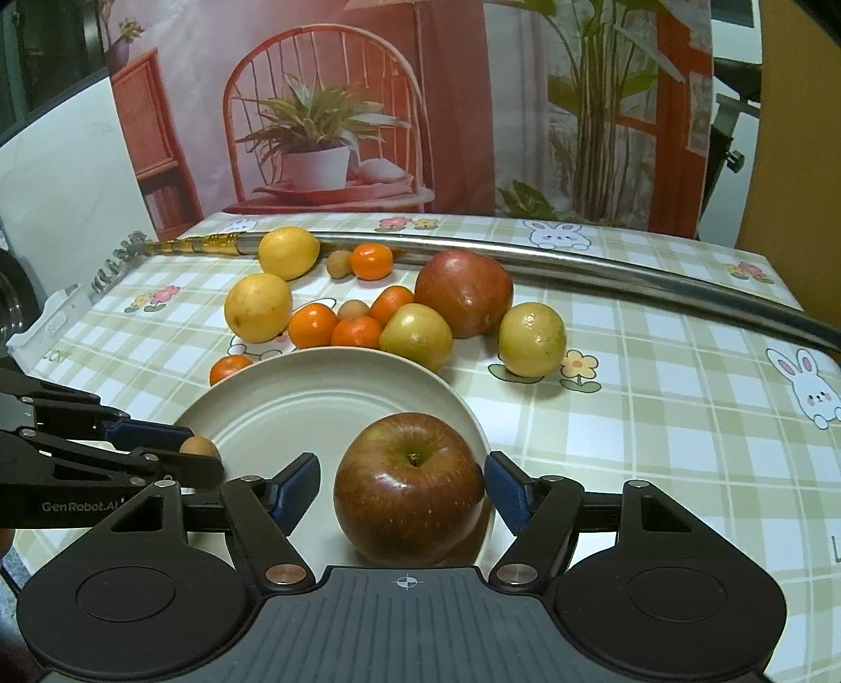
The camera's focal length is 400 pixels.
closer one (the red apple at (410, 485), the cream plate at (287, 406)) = the red apple
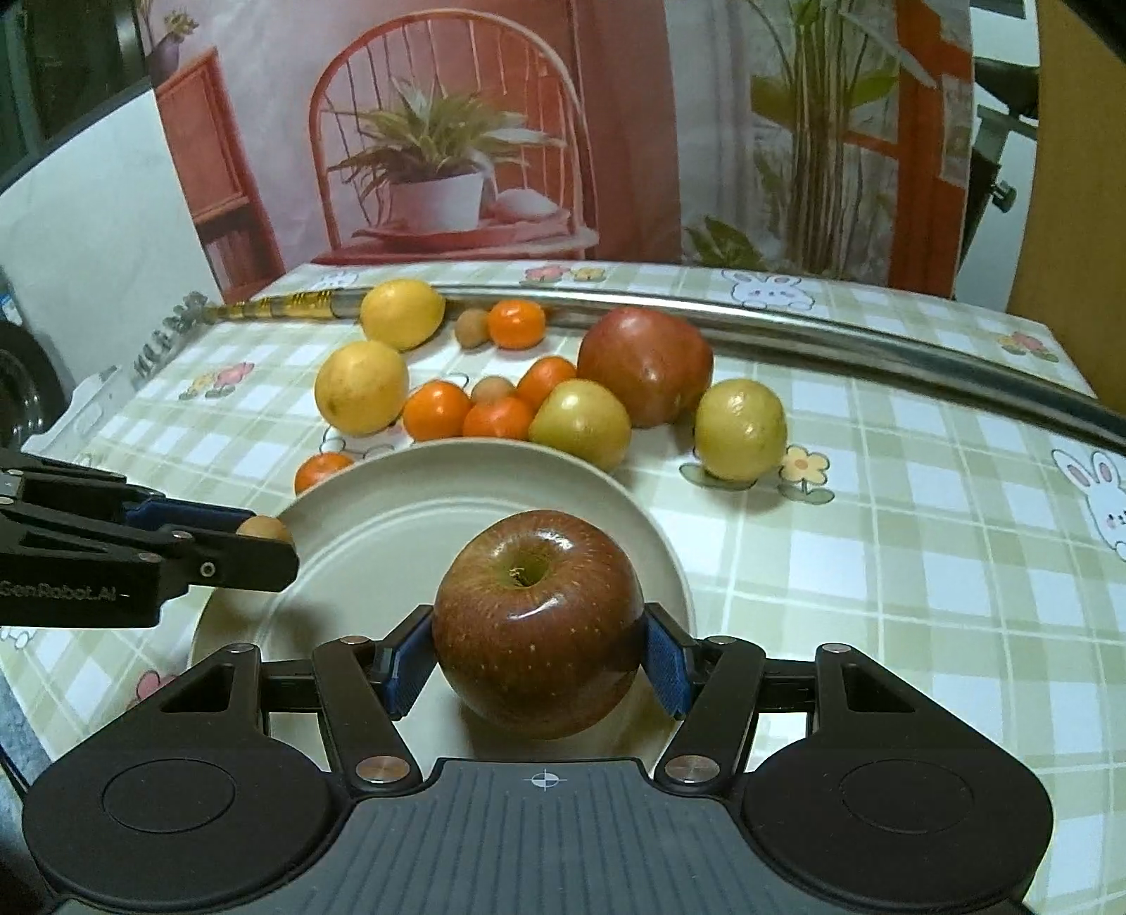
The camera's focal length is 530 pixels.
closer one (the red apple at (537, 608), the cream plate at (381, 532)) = the red apple
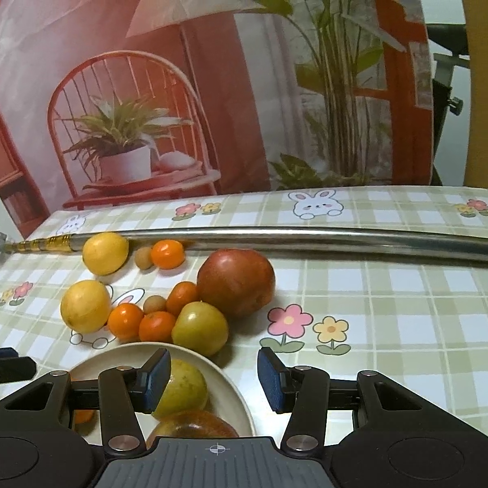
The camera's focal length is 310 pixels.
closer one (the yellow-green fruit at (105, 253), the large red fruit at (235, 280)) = the large red fruit
